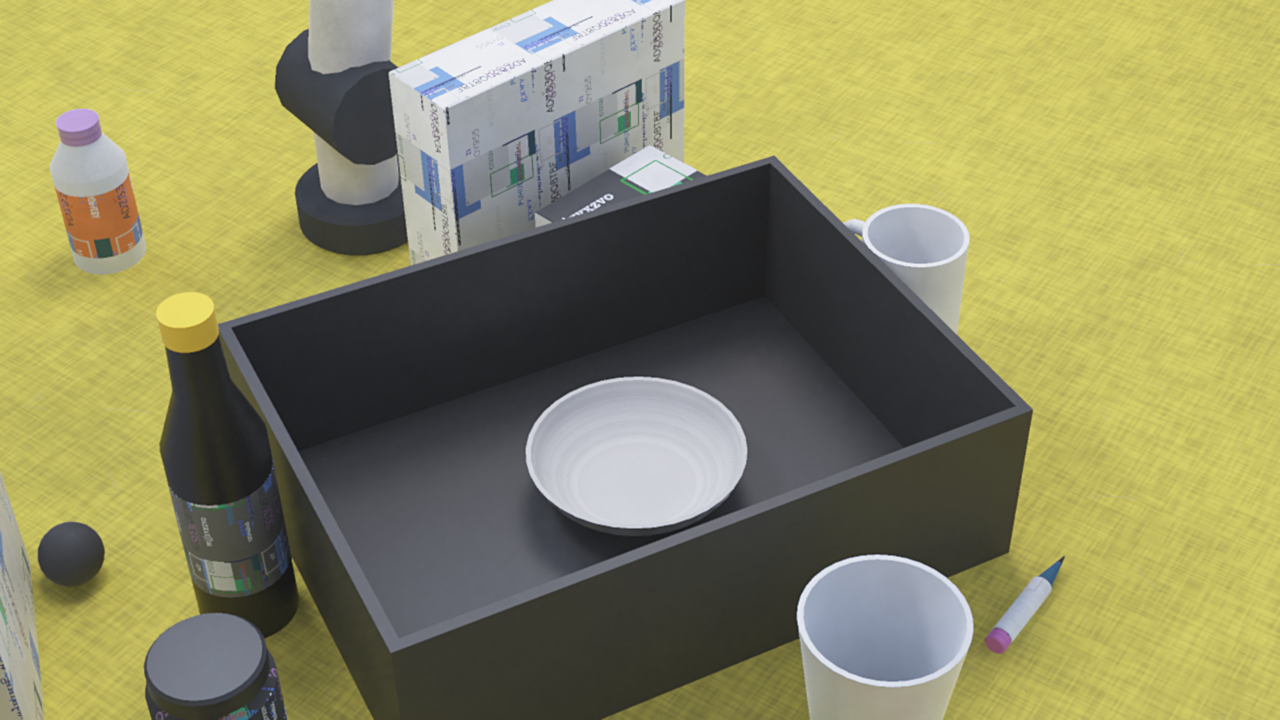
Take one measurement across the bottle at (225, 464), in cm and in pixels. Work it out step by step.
Actual size ~ 5.9 cm
Endpoints: (166, 479), (271, 454)
Size in pixels = sqrt((271 - 166)**2 + (479 - 454)**2) = 108 px
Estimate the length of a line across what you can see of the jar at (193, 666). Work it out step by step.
Actual size ~ 6.5 cm
Endpoints: (144, 666), (275, 666)
Size in pixels = 275 - 144 = 131 px
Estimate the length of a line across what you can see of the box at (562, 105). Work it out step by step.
Actual size ~ 23.2 cm
Endpoints: (401, 176), (684, 53)
Size in pixels = sqrt((684 - 401)**2 + (176 - 53)**2) = 309 px
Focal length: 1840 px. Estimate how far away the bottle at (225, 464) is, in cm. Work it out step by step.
Depth = focal length * actual size / size in pixels = 1840 * 5.9 / 108 = 100.5 cm
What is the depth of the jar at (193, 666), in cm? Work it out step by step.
Depth = focal length * actual size / size in pixels = 1840 * 6.5 / 131 = 91.3 cm
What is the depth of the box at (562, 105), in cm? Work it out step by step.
Depth = focal length * actual size / size in pixels = 1840 * 23.2 / 309 = 138.1 cm
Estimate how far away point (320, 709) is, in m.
1.060
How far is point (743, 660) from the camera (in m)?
1.083
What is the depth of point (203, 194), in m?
1.457
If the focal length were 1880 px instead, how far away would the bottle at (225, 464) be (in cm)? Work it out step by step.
Depth = focal length * actual size / size in pixels = 1880 * 5.9 / 108 = 102.7 cm
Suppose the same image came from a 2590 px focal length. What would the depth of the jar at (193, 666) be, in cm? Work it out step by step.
Depth = focal length * actual size / size in pixels = 2590 * 6.5 / 131 = 128.5 cm
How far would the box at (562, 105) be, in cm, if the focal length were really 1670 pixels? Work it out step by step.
Depth = focal length * actual size / size in pixels = 1670 * 23.2 / 309 = 125.4 cm
